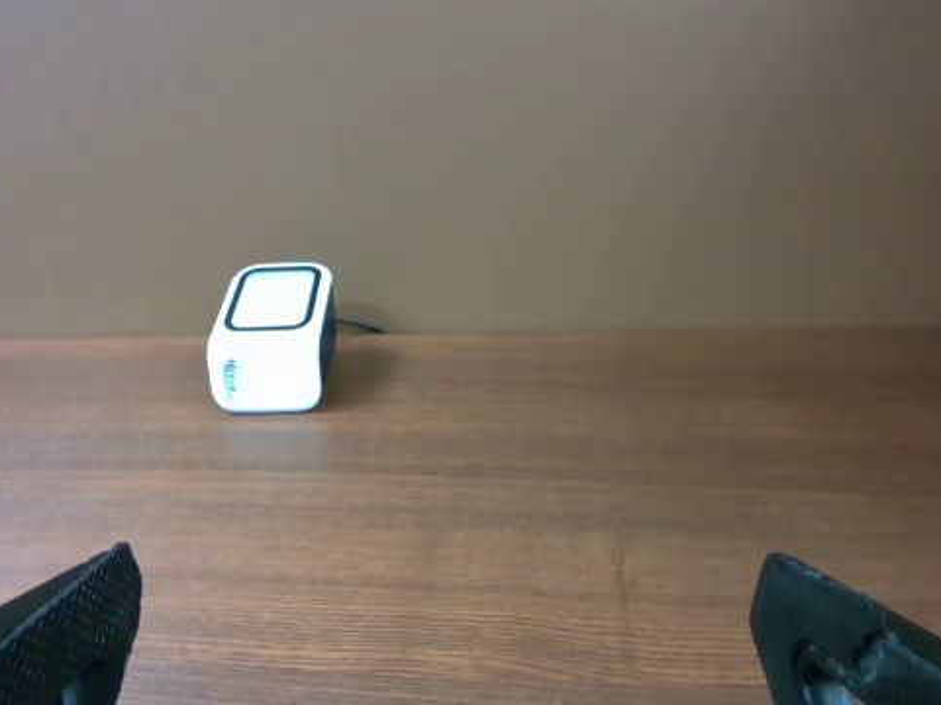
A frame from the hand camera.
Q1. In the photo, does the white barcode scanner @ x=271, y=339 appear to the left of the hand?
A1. yes

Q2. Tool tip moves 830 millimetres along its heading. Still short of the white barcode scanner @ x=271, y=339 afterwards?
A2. no

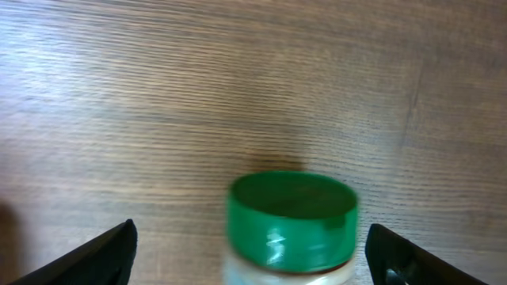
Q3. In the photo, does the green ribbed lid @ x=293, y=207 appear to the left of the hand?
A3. no

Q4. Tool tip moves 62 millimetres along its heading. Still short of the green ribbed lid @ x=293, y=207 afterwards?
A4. no

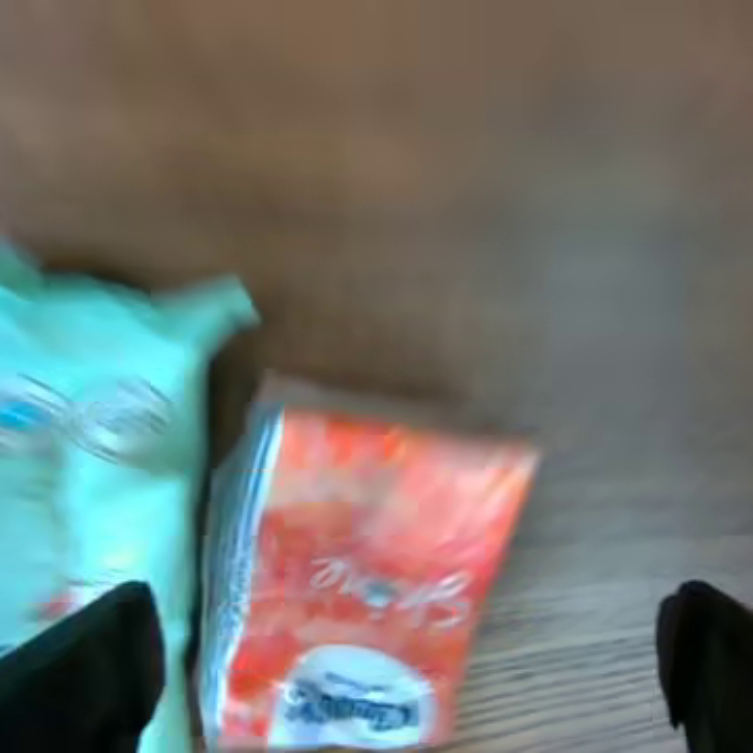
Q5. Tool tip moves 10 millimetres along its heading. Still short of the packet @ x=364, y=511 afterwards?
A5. yes

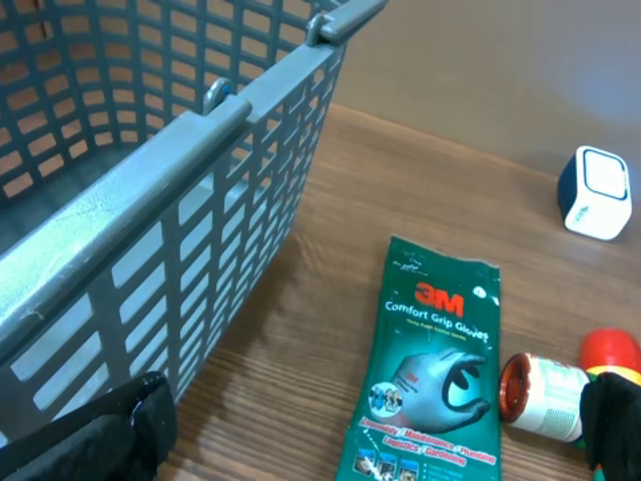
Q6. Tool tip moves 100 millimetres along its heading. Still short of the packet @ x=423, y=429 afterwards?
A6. yes

